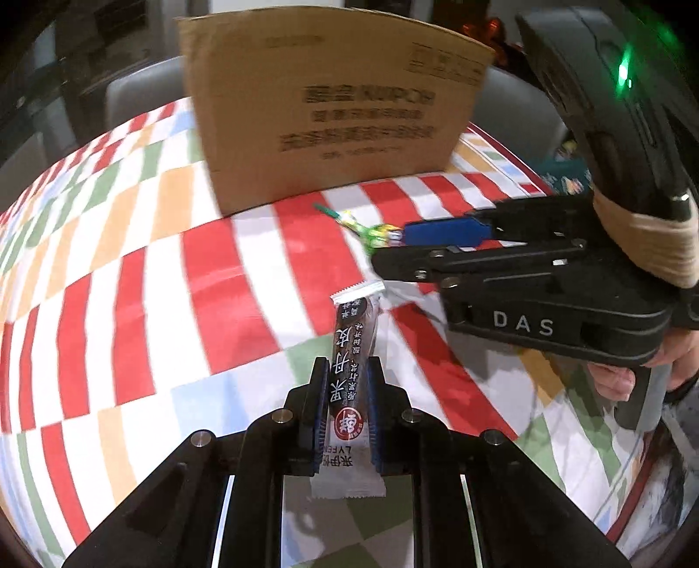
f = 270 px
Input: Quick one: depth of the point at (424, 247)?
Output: 12.0 centimeters
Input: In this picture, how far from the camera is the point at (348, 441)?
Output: 10.2 centimeters
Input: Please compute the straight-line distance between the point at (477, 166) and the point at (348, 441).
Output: 32.8 centimeters
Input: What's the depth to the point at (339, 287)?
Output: 16.4 centimeters
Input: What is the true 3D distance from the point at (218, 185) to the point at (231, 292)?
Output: 7.5 centimeters
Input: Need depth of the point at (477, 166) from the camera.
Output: 27.7 centimeters
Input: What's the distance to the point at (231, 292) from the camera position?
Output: 15.4 centimeters
